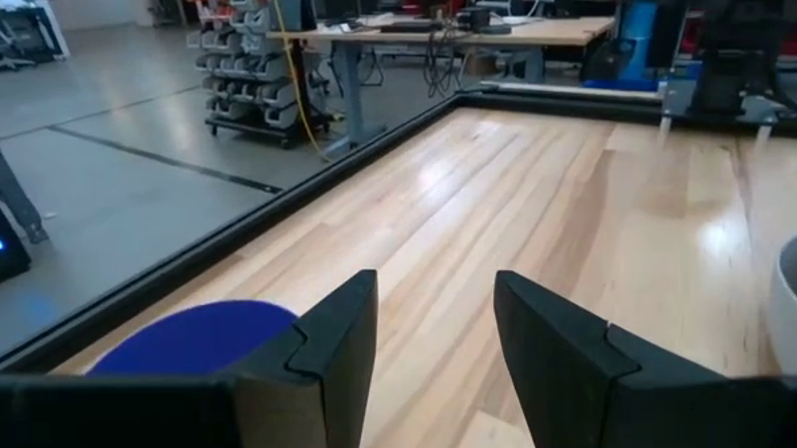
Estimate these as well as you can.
Query: Does the dark blue bowl at (x=187, y=337) lie on the left-hand or right-hand side of the gripper?
1. left
2. right
Result: 1
Query: Looking through the wrist camera, do I go up or down to face the dark blue bowl at (x=187, y=337) head-on?
1. down
2. up
Result: 1
Query: Ignoring left-right and up-down, how far ahead of the fingers along the approach axis is the dark blue bowl at (x=187, y=337)?
1. 2.1 inches
2. 4.3 inches
3. 1.0 inches
Result: 2
